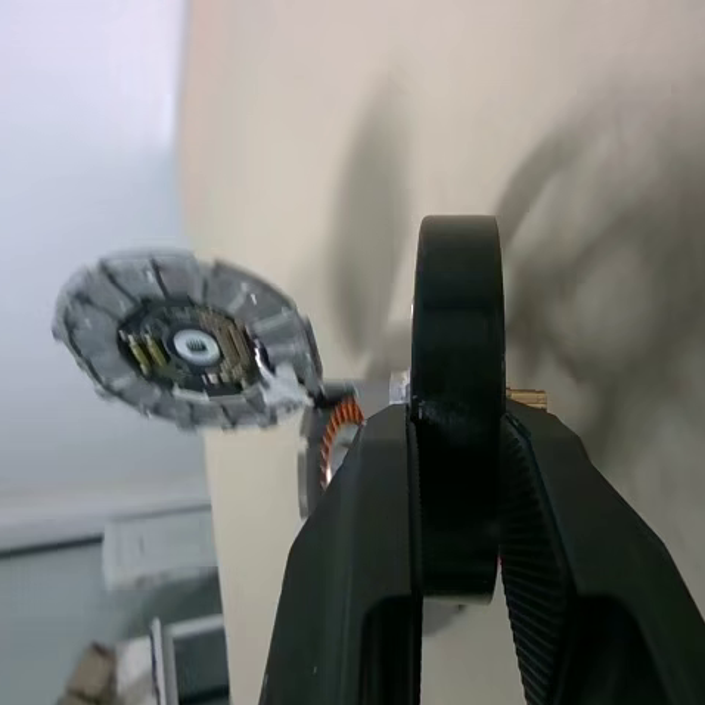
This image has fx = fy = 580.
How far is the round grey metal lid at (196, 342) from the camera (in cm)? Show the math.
True size ≈ 9.3 cm
Endpoints: (59, 295), (321, 386)
Size in pixels = √((321 - 59)² + (386 - 295)²) = 277 px
Depth = focal length × true size / size in pixels = 580 × 9.3 / 277 = 19.5 cm
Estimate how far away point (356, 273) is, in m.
0.253
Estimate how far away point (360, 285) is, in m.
0.249
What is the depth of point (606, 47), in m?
0.121
